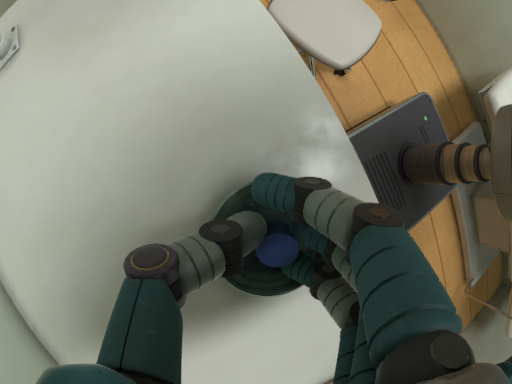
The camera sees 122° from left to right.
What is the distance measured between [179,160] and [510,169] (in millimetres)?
689

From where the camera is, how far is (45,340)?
226 mm

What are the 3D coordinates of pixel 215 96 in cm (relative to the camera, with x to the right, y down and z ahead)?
(-4.1, -9.7, 23.0)

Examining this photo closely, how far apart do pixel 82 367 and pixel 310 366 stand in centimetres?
32.5

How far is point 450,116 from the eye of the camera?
4.086 ft

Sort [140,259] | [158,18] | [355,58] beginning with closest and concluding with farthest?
[140,259]
[158,18]
[355,58]

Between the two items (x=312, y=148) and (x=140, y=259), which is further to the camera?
(x=312, y=148)

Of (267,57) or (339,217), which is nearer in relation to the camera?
(339,217)

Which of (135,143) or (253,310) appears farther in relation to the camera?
(253,310)

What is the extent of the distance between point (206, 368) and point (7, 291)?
1.134ft

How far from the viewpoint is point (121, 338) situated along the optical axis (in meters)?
0.073

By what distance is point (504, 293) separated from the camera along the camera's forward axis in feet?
4.503

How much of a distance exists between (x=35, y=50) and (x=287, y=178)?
385 millimetres

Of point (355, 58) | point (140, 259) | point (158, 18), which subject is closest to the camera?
point (140, 259)

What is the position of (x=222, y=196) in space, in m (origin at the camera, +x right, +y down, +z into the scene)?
(-0.033, 0.004, 0.238)

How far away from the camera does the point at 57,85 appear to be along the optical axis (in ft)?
0.676

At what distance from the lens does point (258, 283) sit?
0.221 meters

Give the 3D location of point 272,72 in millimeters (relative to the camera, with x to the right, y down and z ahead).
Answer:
(17, -127, 233)

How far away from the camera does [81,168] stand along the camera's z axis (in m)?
0.220

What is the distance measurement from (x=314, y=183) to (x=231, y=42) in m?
0.185

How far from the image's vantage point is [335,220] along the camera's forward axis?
0.122m

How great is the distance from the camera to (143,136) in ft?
0.739

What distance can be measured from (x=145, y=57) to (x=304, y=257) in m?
0.262
